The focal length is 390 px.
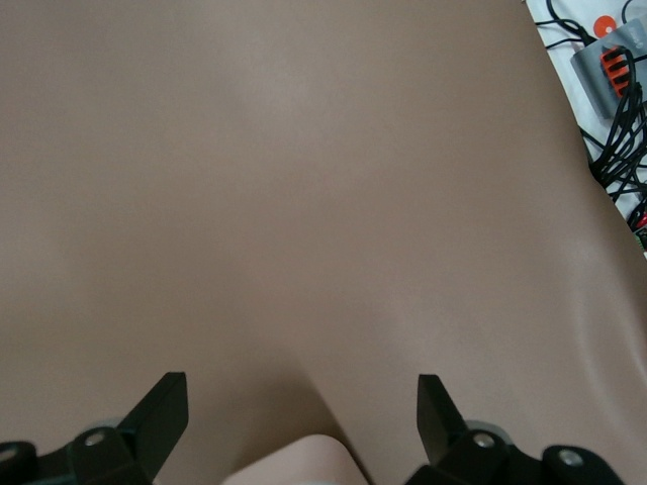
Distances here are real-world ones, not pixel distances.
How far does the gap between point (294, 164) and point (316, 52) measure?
0.457ft

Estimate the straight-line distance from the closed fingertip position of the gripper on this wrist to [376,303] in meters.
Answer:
0.36

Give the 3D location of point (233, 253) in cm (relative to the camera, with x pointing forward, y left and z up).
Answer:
(50.4, 12.0, -0.8)

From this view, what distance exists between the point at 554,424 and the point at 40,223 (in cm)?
73.5

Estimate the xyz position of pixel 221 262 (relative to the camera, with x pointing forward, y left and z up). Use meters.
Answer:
(0.505, 0.135, -0.020)

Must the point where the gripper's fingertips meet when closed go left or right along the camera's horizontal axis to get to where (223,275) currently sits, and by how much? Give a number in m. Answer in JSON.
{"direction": "left", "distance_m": 0.123}

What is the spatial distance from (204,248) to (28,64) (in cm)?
30.7

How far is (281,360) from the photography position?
52.0 centimetres

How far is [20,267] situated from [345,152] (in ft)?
1.45

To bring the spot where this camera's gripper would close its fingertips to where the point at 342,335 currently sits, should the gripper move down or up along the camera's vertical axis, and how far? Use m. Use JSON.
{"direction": "down", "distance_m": 0.056}

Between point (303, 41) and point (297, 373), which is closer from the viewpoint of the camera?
point (303, 41)

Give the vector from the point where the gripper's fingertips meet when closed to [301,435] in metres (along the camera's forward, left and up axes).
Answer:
(0.368, 0.024, -0.196)

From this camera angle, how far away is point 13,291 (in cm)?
50.5

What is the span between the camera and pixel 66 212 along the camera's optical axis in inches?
19.49

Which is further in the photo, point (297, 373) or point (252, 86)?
point (297, 373)

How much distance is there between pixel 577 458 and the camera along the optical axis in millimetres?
93

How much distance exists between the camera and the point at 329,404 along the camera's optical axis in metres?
0.53

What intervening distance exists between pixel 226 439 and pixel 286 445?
0.268 feet

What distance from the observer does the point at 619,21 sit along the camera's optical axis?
48.5 centimetres

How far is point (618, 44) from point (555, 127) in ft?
0.40

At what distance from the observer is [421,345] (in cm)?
52.1

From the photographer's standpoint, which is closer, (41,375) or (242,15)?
(242,15)

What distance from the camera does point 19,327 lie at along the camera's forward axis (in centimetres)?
51.0

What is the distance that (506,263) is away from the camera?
51.2cm

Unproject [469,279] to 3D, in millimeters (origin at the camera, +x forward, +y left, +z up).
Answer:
(513, -187, -43)
